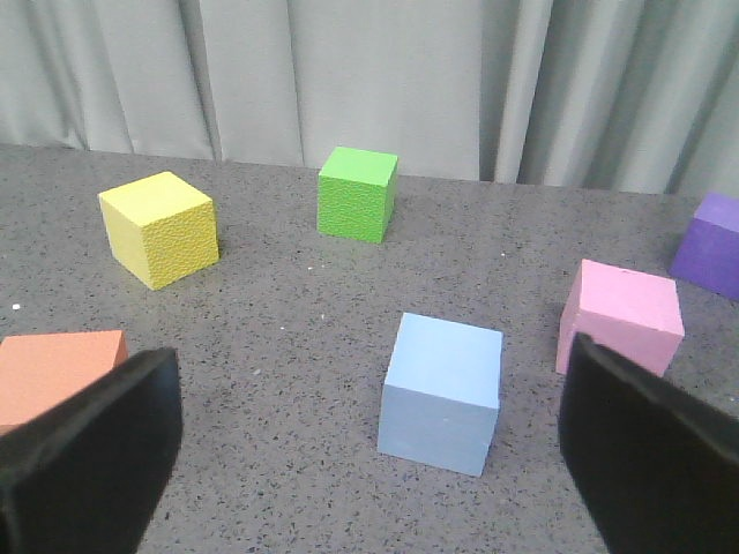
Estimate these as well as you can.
I want to know how far the pink cube at (627, 308) is from the camera. A rough figure will do.
Answer:
About 37 centimeters
I'd like to know the width of the yellow cube at (159, 219). A rough figure will do.
Answer:
About 9 centimeters
